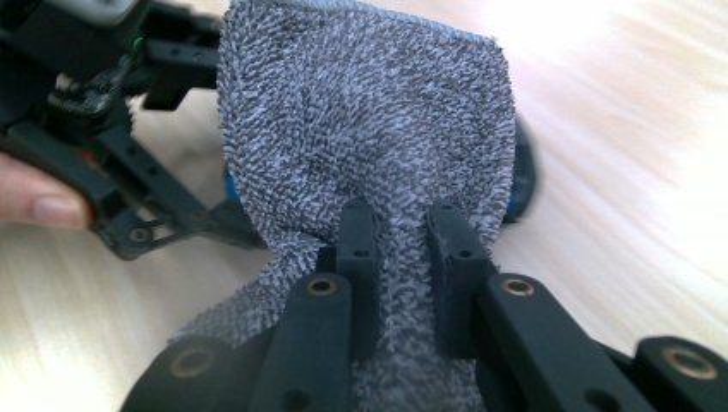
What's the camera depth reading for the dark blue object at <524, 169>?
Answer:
6.6 inches.
